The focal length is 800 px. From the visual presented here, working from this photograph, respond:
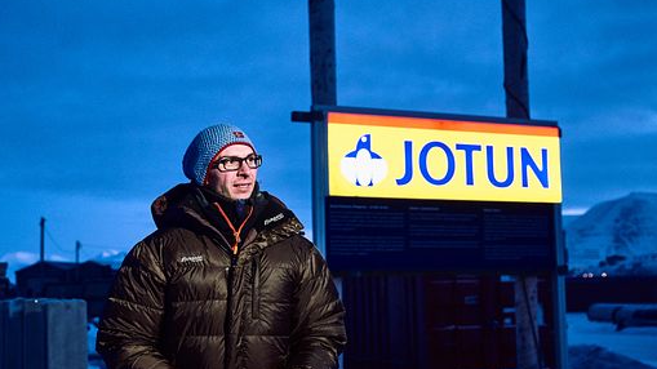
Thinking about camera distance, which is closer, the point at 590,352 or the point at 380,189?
the point at 380,189

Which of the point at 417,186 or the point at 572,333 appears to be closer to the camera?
the point at 417,186

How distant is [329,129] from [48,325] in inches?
114

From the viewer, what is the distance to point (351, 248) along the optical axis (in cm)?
706

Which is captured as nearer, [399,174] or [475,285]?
[399,174]

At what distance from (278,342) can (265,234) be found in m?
0.40

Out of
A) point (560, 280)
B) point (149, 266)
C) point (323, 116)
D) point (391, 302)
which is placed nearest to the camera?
point (149, 266)

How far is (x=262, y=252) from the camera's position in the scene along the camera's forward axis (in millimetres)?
2945

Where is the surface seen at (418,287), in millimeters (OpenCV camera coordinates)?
(1446, 1649, 13073)

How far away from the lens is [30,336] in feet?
25.7

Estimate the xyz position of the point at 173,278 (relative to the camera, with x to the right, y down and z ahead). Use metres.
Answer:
(-0.55, 0.33, 2.82)

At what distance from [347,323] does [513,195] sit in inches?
266

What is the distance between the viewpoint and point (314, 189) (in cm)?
693

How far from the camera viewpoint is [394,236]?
727 centimetres

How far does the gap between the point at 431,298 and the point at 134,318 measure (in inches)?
434

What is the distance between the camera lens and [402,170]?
7.33m

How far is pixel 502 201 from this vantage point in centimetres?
788

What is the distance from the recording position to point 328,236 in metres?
6.94

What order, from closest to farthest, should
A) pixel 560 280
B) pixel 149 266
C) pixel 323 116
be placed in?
1. pixel 149 266
2. pixel 323 116
3. pixel 560 280

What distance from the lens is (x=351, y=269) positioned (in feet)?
23.0

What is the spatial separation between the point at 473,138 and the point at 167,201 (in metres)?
5.18

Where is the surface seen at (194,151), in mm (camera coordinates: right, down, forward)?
(-503, -123, 2981)

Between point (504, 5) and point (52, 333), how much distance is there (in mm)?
5866
